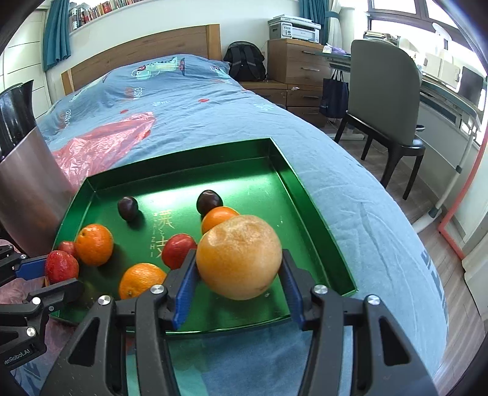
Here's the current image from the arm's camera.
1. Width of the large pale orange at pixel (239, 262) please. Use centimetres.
That'd be about 4.7 centimetres.
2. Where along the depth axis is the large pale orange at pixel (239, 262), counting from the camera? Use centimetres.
Depth: 8.6 centimetres.
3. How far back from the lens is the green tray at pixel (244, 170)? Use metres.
About 0.248 metres.
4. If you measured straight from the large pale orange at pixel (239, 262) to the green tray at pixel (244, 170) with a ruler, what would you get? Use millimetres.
Roughly 178 millimetres in a straight line.
